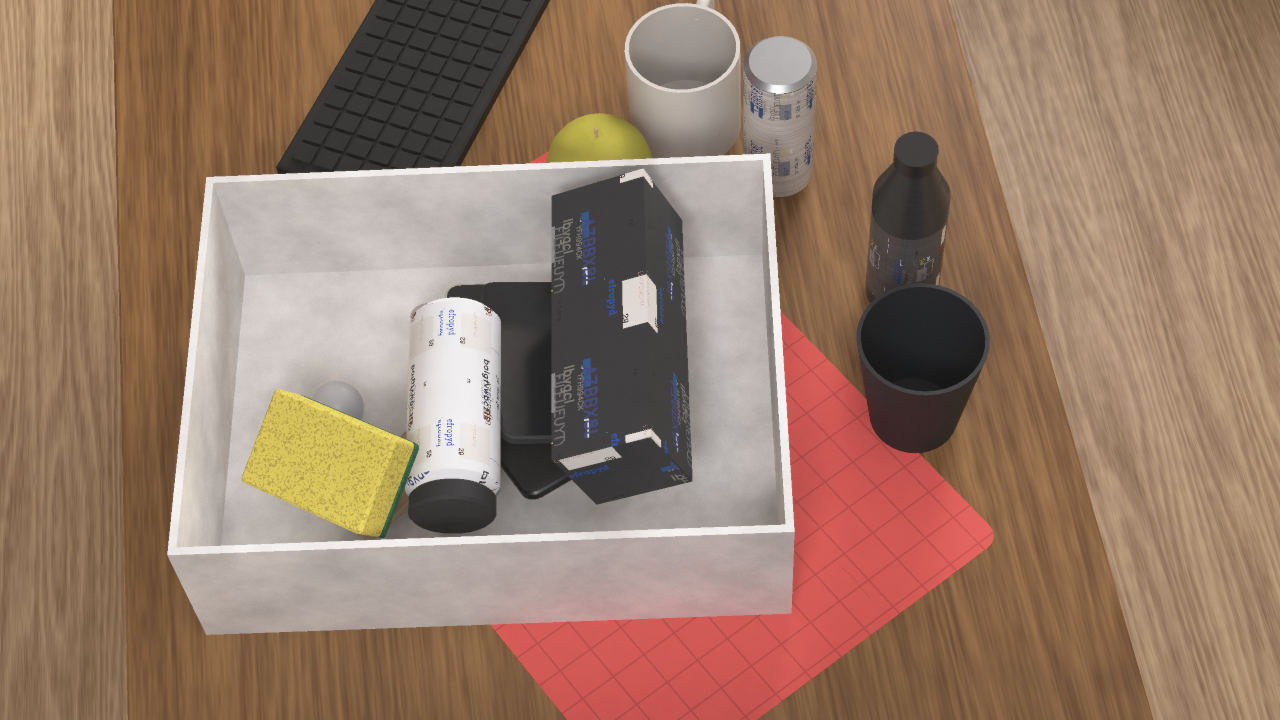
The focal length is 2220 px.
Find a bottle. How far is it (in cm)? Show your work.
Position in the image: (908, 218)
Endpoints: (871, 215), (947, 221)
Apparent size = √((947 − 871)² + (221 − 215)²) = 76 px
True size ≈ 5.2 cm
Depth = focal length × true size ÷ apparent size = 2220 × 5.2 ÷ 76 = 151.9 cm
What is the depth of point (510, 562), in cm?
143.6
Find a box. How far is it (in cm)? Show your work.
Position in the image: (619, 339)
Endpoints: (610, 178), (623, 497)
Apparent size = √((623 − 610)² + (497 − 178)²) = 319 px
True size ≈ 22.4 cm
Depth = focal length × true size ÷ apparent size = 2220 × 22.4 ÷ 319 = 155.9 cm
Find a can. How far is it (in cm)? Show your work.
Position in the image: (781, 110)
Endpoints: (743, 117), (814, 117)
Apparent size = 814 − 743 = 71 px
True size ≈ 5.2 cm
Depth = focal length × true size ÷ apparent size = 2220 × 5.2 ÷ 71 = 162.6 cm
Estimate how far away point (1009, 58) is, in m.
2.59
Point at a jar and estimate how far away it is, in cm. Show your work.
Position in the image: (454, 415)
Endpoints: (451, 533), (456, 298)
Apparent size = √((456 − 451)² + (533 − 298)²) = 235 px
True size ≈ 16.1 cm
Depth = focal length × true size ÷ apparent size = 2220 × 16.1 ÷ 235 = 152.1 cm
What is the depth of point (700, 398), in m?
1.60
